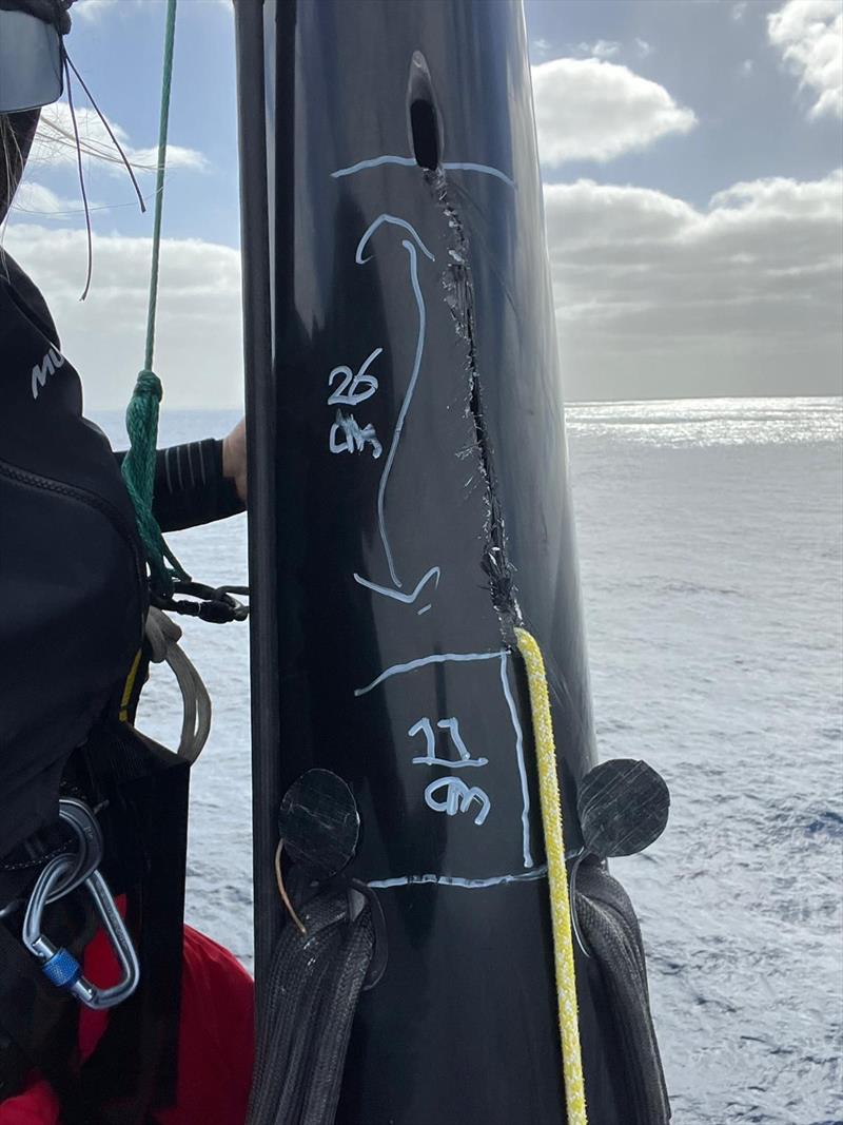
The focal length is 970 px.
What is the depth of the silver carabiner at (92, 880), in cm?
82.6
